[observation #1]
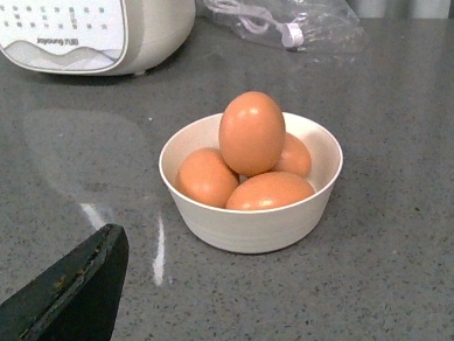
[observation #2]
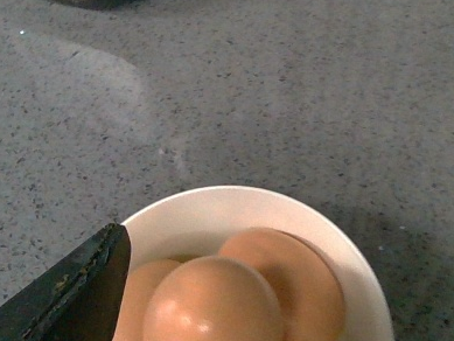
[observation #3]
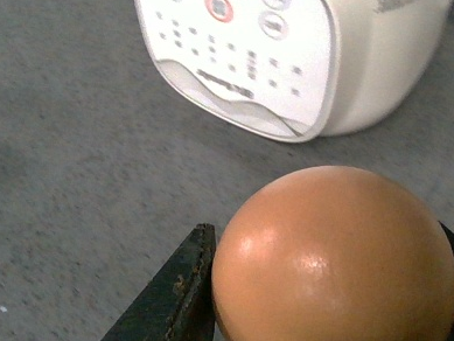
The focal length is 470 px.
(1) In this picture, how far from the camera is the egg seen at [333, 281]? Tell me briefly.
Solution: Around 70 millimeters.
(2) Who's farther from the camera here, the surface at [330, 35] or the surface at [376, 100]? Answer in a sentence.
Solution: The surface at [376, 100], it's more distant.
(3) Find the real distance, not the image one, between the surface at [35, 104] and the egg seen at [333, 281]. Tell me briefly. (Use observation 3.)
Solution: Somewhere around 371 millimeters.
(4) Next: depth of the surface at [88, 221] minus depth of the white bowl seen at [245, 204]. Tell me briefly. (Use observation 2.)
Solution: Around 55 millimeters deeper.
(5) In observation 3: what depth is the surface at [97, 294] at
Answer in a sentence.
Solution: Its depth is about 284 millimeters.
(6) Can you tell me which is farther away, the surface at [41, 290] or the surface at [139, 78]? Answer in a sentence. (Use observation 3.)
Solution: The farther one is the surface at [139, 78].
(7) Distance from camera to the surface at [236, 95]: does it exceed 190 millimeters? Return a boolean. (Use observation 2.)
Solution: true
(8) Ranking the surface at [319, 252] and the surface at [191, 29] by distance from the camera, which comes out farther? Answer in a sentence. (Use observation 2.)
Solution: I think the surface at [191, 29].
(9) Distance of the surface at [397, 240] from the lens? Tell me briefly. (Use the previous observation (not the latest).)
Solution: 224 millimeters.
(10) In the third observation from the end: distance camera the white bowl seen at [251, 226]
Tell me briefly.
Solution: About 268 millimeters.
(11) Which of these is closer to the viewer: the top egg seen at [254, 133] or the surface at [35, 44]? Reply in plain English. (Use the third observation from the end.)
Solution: The top egg seen at [254, 133], by the look of it.
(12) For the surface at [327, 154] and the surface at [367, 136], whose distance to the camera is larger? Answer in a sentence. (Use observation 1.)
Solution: That would be the surface at [367, 136].
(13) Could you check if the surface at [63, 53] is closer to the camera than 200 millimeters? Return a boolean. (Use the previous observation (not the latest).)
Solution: false
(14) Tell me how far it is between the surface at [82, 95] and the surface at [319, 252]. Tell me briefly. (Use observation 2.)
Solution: Somewhere around 191 millimeters.
